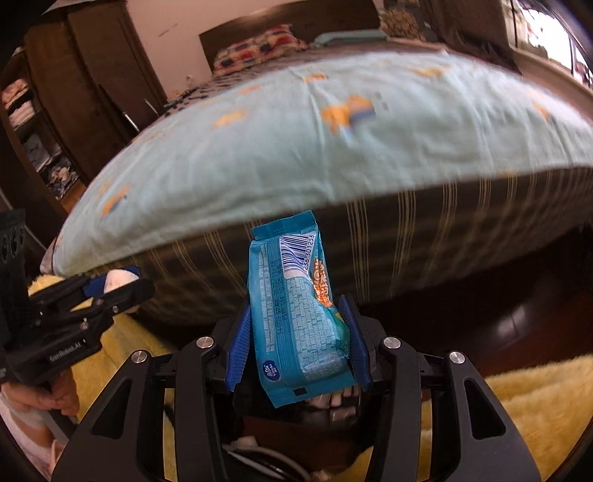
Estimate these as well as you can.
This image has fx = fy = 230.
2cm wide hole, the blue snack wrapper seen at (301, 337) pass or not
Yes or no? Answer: no
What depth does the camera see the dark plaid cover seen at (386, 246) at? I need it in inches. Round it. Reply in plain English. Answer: Relative to the camera, the dark plaid cover seen at (386, 246) sits at a depth of 7in.
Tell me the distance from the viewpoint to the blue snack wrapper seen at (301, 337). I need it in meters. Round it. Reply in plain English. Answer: The blue snack wrapper seen at (301, 337) is at a depth of 0.09m.
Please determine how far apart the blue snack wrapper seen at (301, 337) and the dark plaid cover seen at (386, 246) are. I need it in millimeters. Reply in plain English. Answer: The straight-line distance between the blue snack wrapper seen at (301, 337) and the dark plaid cover seen at (386, 246) is 126mm.
